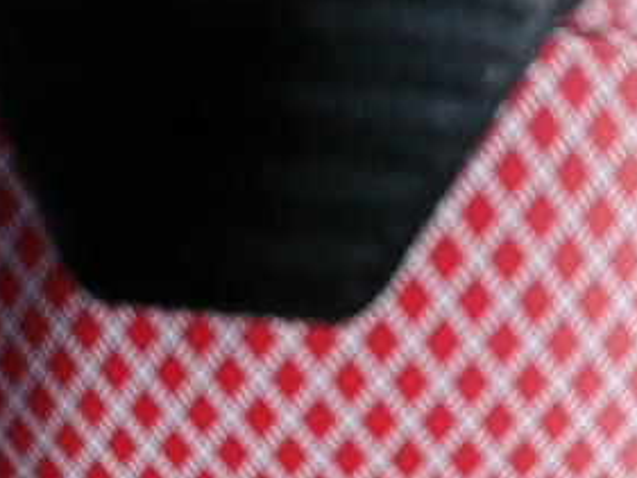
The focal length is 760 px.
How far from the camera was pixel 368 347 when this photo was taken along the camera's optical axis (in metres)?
0.05

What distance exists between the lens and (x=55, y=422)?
50 millimetres

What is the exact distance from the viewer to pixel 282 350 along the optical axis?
0.156 feet

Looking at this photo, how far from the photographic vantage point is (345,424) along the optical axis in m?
0.05

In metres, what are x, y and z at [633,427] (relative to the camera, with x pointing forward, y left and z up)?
(0.046, -0.020, -0.012)

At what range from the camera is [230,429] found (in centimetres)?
4.9

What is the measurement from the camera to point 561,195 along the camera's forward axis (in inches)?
1.74

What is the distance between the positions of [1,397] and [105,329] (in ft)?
0.03

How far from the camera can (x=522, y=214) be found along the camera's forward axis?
1.75 inches

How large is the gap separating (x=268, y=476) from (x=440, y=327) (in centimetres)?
1.5

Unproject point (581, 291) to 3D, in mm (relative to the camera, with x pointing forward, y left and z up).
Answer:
(45, -16, -3)

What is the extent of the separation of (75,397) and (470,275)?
0.03m

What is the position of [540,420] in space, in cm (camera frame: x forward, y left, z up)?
(4.6, -1.4, -1.2)

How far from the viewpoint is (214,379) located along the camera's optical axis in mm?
48

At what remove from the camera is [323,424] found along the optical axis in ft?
0.16
